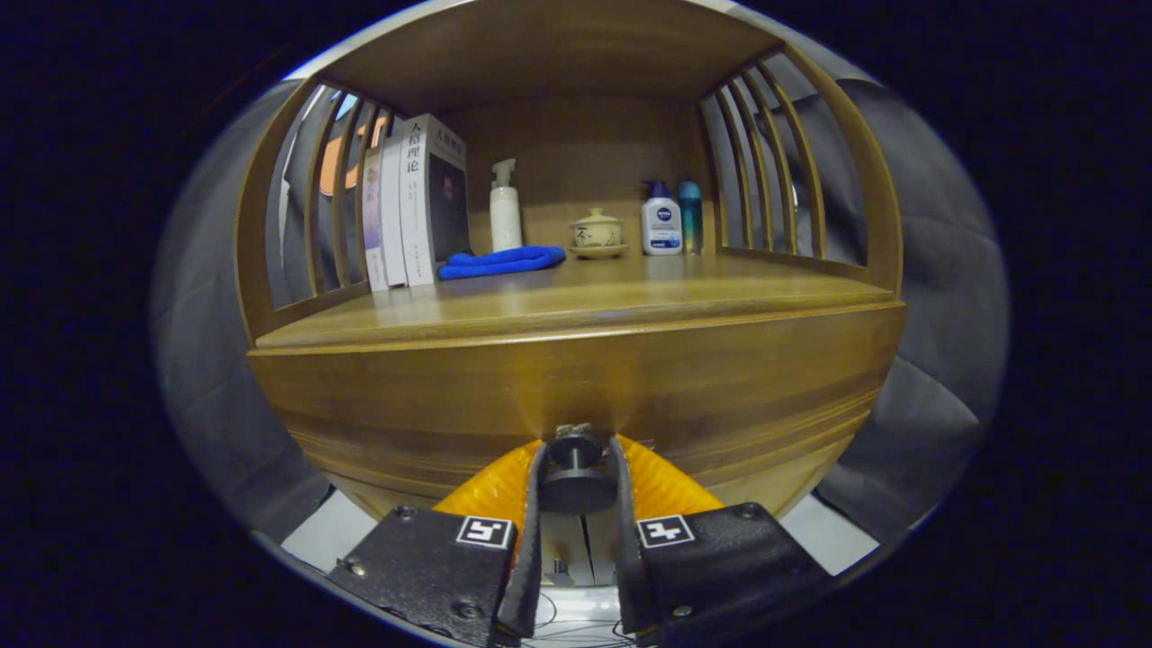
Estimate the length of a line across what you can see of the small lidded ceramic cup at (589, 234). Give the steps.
True size ≈ 7.1 cm
Endpoints: (571, 234), (623, 234)
Size in pixels = 623 − 571 = 52 px
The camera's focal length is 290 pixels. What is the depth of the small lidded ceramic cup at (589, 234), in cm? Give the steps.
Distance = focal length × true size / size in pixels = 290 × 7.1 / 52 = 39.6 cm
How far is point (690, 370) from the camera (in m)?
0.13
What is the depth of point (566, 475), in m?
0.10
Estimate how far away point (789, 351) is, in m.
0.13
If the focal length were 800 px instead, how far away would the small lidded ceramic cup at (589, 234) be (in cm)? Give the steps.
Distance = focal length × true size / size in pixels = 800 × 7.1 / 52 = 109.2 cm
